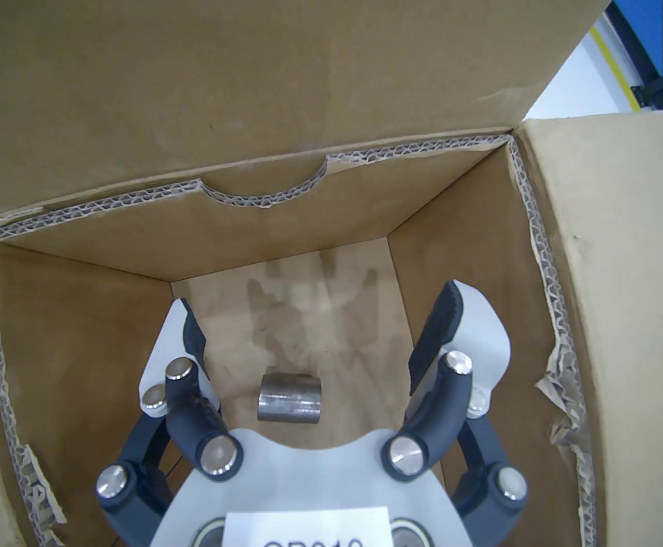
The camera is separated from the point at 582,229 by 4.2 in.
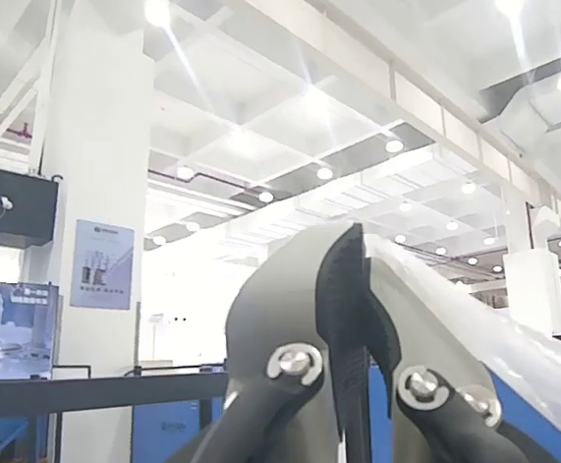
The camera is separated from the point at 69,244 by 165.6 in.
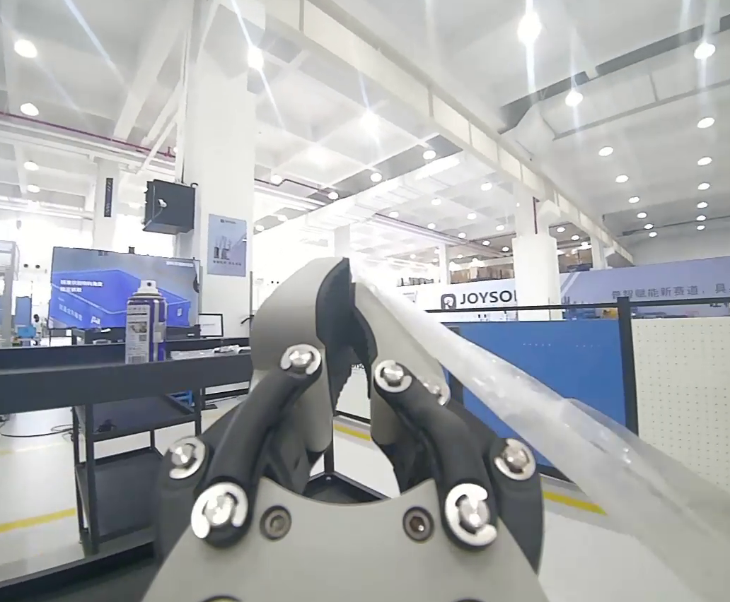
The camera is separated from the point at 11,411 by 7.6 in.
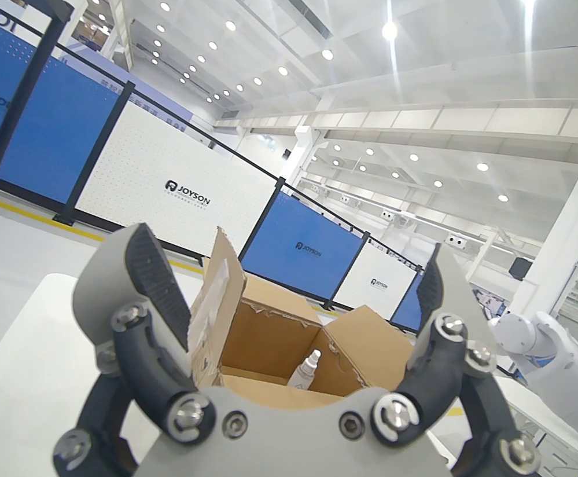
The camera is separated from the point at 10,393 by 12.8 in.
